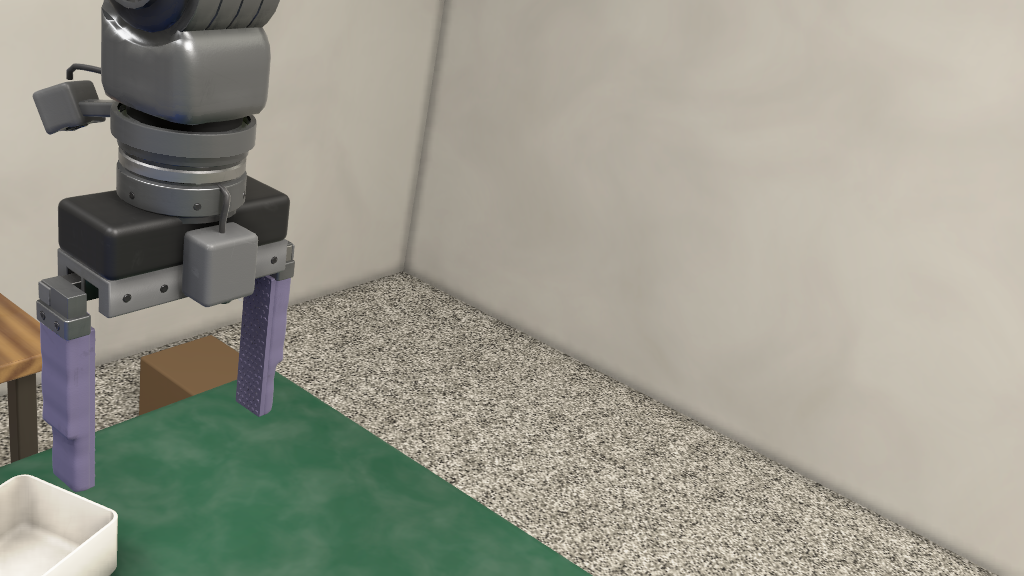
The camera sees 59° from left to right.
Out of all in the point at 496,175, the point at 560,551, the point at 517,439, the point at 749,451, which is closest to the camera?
the point at 560,551

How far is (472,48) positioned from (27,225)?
1.288 m

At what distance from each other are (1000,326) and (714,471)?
2.391ft

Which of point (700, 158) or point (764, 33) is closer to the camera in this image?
point (764, 33)

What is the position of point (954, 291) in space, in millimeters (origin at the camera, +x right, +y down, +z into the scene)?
(977, 8, 2006)

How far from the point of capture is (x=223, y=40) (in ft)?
1.412

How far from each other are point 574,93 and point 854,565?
4.467ft

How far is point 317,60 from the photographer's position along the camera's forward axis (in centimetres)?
234.9

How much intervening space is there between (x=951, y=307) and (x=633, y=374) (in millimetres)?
856

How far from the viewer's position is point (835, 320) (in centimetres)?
217.9

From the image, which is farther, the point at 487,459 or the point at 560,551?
the point at 487,459

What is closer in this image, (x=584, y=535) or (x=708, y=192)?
(x=584, y=535)

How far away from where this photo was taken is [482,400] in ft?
7.731

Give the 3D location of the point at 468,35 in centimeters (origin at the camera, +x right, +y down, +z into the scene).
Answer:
(-12.6, -73.0, 262.6)

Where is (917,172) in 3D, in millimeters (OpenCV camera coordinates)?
(890, -254, 1995)

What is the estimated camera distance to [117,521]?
64.4 cm

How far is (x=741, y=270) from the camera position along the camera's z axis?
229.2cm

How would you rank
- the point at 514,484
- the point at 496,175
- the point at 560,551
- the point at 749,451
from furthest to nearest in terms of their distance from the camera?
the point at 496,175 → the point at 749,451 → the point at 514,484 → the point at 560,551

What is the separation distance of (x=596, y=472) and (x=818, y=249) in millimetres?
749

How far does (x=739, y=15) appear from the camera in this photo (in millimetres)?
2149

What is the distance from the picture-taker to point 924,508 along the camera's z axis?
2155 millimetres

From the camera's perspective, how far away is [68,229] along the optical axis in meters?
0.447

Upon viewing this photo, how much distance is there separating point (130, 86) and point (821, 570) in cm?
191.0
